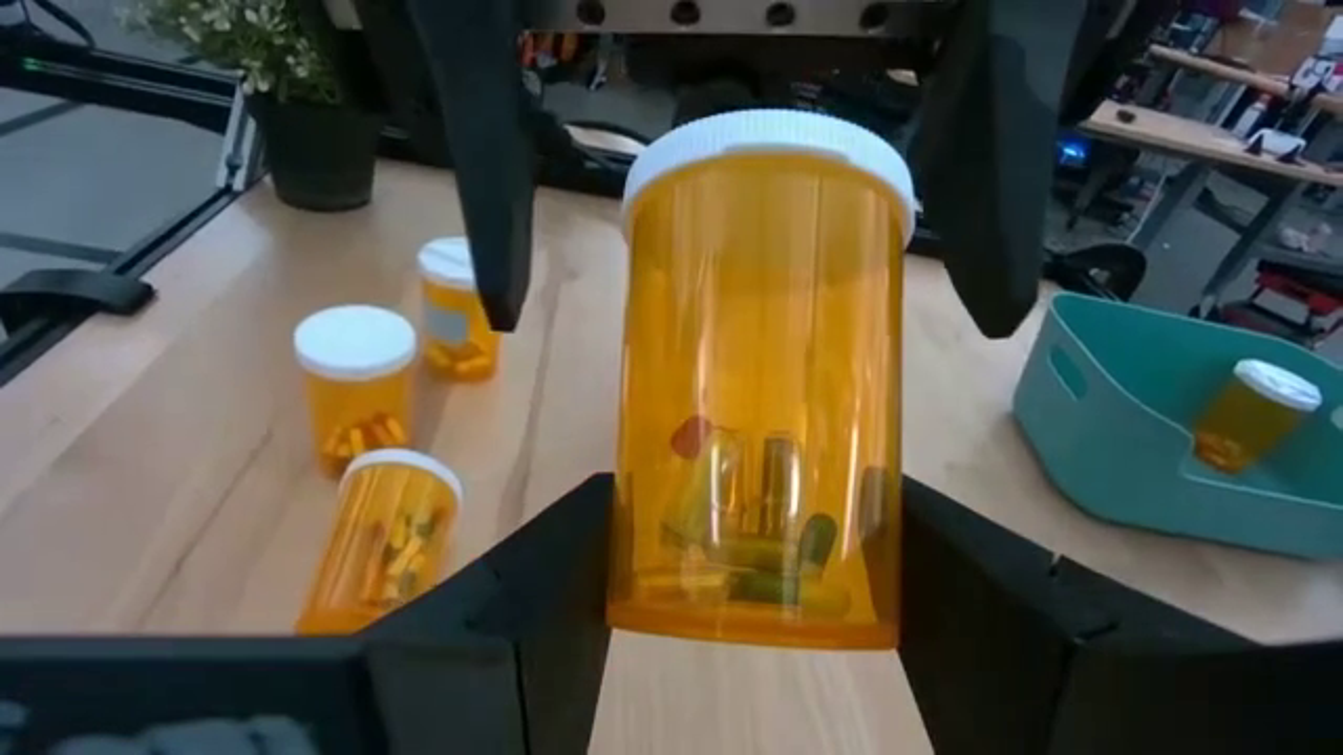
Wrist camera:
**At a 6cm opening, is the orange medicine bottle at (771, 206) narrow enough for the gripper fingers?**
yes

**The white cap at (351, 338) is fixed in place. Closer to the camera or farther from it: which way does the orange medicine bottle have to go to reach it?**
farther

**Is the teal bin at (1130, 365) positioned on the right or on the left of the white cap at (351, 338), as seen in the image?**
right

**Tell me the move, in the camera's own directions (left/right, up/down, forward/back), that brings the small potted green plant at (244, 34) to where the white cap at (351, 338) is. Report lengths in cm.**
10.0 right, then 16.7 down, then 8.8 back

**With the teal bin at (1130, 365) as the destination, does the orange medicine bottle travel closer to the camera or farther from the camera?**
farther

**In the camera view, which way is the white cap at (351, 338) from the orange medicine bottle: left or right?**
left

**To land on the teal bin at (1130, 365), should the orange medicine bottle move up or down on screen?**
down

